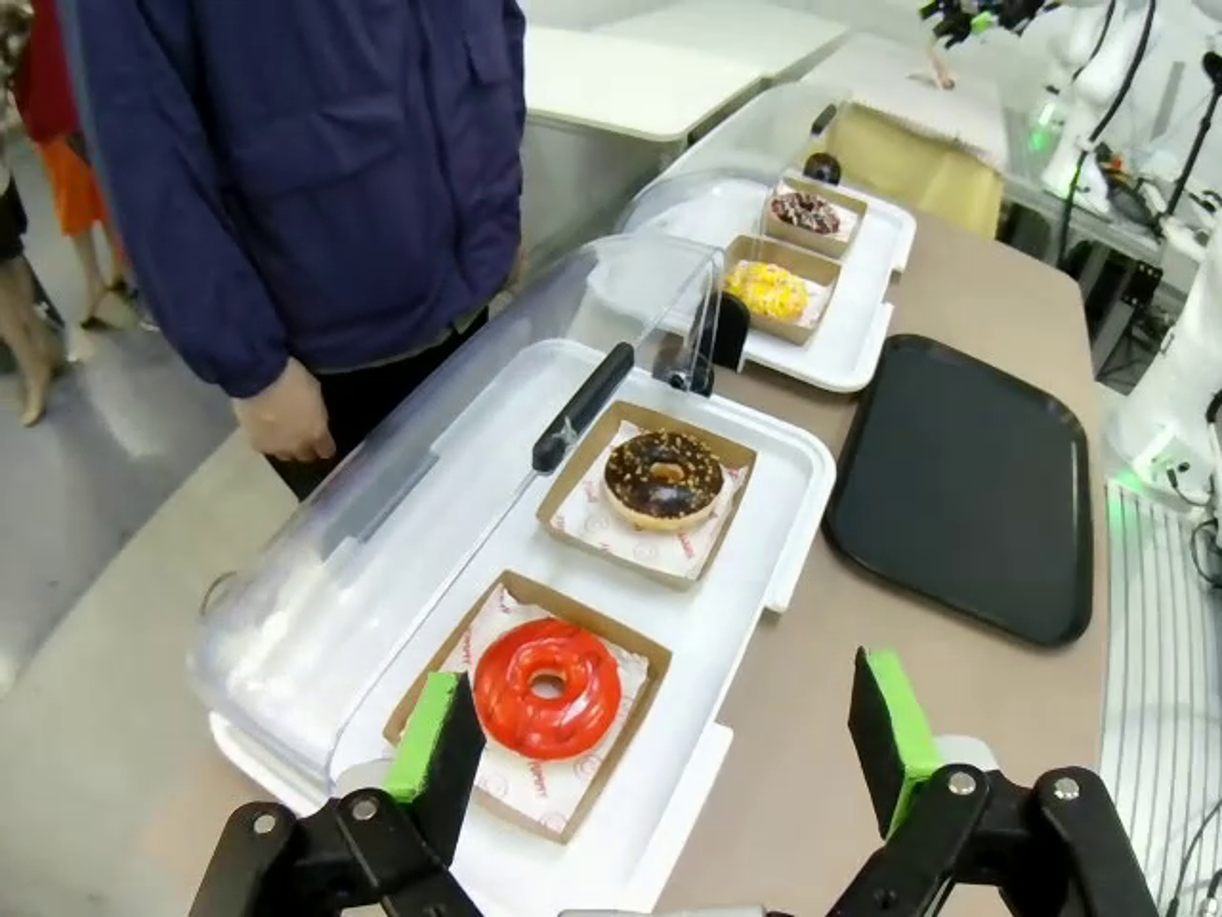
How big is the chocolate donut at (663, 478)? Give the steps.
True size ≈ 9.1 cm
Edges: (604, 480), (722, 480)
Apparent size = 722 − 604 = 118 px
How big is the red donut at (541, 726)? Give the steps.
True size ≈ 9.1 cm
Edges: (481, 656), (612, 722)
Apparent size = √((612 − 481)² + (722 − 656)²) = 147 px
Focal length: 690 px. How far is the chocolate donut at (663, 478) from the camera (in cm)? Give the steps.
Depth = focal length × true size ÷ apparent size = 690 × 9.1 ÷ 118 = 53.2 cm
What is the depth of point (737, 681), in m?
0.459
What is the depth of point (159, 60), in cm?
35.6
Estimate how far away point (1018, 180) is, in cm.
130.4
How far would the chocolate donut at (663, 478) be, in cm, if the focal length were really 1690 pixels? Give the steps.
Depth = focal length × true size ÷ apparent size = 1690 × 9.1 ÷ 118 = 130.3 cm
